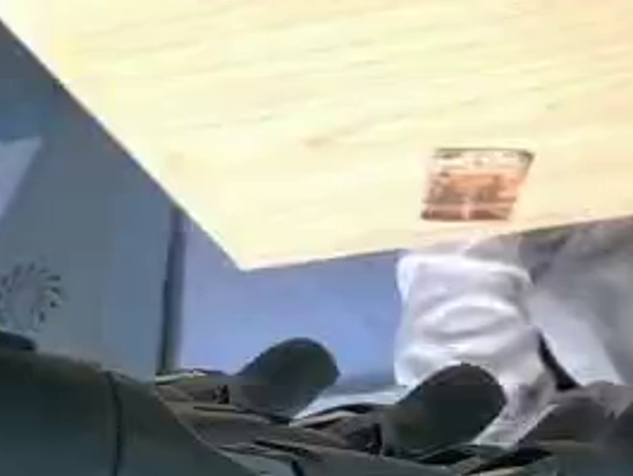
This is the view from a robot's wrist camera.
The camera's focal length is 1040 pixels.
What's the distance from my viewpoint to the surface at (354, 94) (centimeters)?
48.6 cm

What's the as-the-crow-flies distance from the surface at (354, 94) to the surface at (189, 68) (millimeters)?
77 mm

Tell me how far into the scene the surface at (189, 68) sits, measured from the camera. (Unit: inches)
18.4 in

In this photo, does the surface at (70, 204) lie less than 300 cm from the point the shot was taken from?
yes

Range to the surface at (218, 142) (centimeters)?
52.7 cm

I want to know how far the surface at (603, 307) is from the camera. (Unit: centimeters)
82.2 cm

